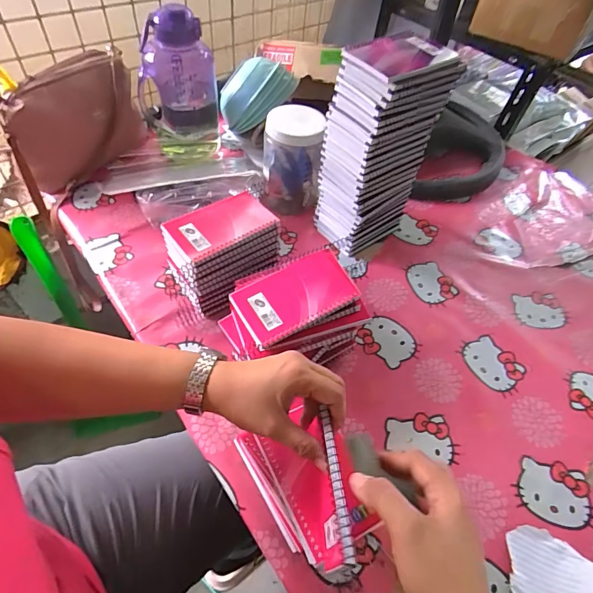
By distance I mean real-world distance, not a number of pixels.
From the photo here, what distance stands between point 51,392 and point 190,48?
588 mm

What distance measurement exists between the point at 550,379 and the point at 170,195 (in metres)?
0.617

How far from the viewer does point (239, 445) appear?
1.510 ft

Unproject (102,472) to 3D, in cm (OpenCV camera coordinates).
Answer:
(-21.9, 19.9, 44.8)

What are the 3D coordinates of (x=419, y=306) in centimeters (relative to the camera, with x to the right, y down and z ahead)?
(18.9, 1.6, 60.8)

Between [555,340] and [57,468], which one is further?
[555,340]

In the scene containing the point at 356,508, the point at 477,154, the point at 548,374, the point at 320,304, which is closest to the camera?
the point at 356,508

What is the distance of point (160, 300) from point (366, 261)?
1.094 ft

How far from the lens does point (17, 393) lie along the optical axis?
31.3cm

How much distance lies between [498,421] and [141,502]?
0.438m

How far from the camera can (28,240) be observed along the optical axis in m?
0.777

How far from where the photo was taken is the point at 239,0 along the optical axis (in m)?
0.852

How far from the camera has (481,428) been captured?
49.5 centimetres

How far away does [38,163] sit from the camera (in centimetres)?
66.1

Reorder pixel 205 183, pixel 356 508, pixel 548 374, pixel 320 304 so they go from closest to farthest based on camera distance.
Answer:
pixel 356 508
pixel 320 304
pixel 548 374
pixel 205 183

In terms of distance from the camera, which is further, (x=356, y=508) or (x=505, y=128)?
(x=505, y=128)

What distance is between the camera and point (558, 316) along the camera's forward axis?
61.5 centimetres

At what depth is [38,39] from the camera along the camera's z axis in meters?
0.669

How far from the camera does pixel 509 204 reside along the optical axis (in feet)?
2.539

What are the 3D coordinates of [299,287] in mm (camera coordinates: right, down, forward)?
(4, -10, 468)

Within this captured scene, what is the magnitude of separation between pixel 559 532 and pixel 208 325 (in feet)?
1.577

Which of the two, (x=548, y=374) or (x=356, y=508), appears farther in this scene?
(x=548, y=374)

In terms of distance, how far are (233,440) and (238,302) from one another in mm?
161
